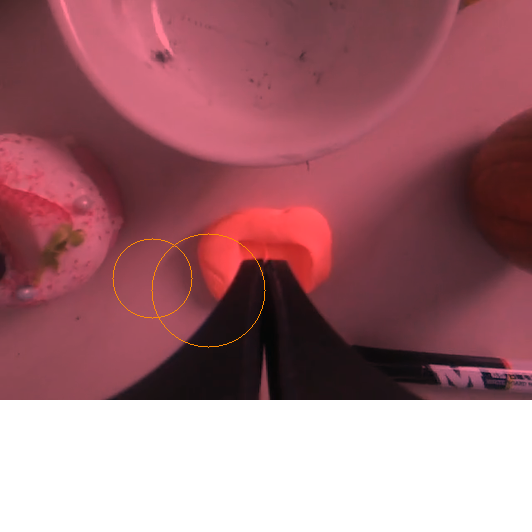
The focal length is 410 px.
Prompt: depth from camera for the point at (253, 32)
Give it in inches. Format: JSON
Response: {"value_in": 6.8}

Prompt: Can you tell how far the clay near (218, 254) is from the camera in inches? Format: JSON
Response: {"value_in": 7.0}

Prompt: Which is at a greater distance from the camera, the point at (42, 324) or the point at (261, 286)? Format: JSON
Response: {"value": "point at (42, 324)"}

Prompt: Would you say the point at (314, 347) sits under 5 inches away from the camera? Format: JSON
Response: {"value": true}

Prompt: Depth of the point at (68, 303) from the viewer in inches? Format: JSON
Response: {"value_in": 7.5}

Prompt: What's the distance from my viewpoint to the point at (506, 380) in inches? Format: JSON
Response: {"value_in": 7.8}

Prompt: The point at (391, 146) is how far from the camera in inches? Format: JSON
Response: {"value_in": 7.6}

